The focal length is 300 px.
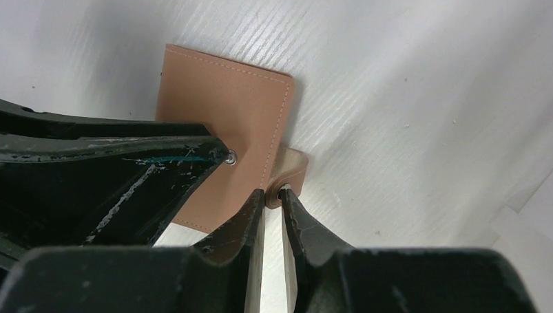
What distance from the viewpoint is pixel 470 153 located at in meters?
0.159

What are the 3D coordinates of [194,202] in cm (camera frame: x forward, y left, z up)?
(17.9, 4.9, -2.8)

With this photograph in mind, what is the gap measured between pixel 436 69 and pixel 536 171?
0.076 meters

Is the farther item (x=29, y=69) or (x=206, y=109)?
(x=29, y=69)

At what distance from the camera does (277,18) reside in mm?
159

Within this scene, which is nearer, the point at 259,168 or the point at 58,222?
the point at 58,222

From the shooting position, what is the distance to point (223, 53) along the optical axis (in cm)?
16.9

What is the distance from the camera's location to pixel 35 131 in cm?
12.3

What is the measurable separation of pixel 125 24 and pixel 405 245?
0.701 feet

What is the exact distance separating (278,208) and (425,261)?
0.159 metres

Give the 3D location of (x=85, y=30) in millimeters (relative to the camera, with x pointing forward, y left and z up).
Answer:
(181, 117, 77)

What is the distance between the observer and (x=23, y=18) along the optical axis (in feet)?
0.612

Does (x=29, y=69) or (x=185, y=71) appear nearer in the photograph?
(x=185, y=71)

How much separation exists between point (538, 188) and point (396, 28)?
113mm

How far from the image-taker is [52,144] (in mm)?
105

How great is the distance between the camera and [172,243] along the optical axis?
212 millimetres

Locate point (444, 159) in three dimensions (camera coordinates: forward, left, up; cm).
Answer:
(16.2, -9.2, -0.2)

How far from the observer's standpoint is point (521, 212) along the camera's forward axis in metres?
0.162

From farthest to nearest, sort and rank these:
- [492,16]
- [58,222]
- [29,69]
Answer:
[29,69] > [492,16] > [58,222]

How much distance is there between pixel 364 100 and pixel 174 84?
0.348 feet

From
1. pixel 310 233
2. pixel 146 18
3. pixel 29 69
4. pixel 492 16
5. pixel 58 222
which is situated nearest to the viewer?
pixel 310 233

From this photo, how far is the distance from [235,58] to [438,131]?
0.118m

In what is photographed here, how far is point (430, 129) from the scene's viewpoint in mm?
160
